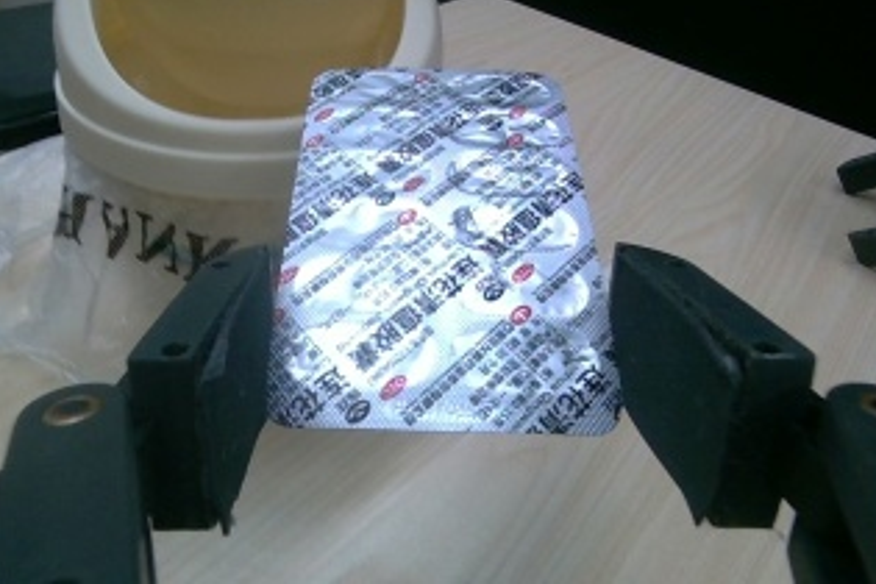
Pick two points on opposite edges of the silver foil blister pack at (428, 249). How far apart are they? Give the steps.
Actual size ~ 5.4 cm
Endpoints: (288, 246), (596, 254)
Size in the image = sqrt((596 - 288)**2 + (254 - 246)**2) = 308 px
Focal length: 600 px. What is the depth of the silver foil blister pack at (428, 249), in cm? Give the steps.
Distance = focal length * actual size / size in the image = 600 * 5.4 / 308 = 10.5 cm
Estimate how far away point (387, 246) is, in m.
0.107
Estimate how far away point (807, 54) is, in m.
0.588
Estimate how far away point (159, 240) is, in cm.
18.7
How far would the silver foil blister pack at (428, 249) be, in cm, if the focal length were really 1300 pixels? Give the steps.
Distance = focal length * actual size / size in the image = 1300 * 5.4 / 308 = 22.8 cm
